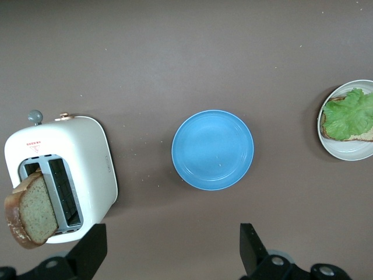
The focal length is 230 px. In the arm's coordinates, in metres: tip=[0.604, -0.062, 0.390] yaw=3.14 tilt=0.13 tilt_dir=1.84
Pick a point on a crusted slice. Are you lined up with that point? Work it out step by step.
Crusted slice: at (29, 213)
Going straight down, the gripper lands at: (177, 134)
Gap right in the picture: about -0.233 m
Gap up in the picture: about -0.081 m
Picture right, in the arm's axes = (cos(yaw), sin(yaw)) = (cos(3.14), sin(3.14)) = (-1.000, 0.002)
Picture up, in the arm's axes = (-sin(yaw), cos(yaw)) = (-0.002, -1.000)
Move = gap right * picture right + gap up * picture up = -0.233 * (-1.000, 0.002) + (-0.081) * (-0.002, -1.000) = (0.233, 0.081) m
New position = tip + move = (0.604, -0.062) + (0.233, 0.081) = (0.837, 0.019) m
Length of the move = sqrt(0.233^2 + 0.081^2) = 0.247 m
Lined up (within 0.02 m)? 0.247 >= 0.02, so no
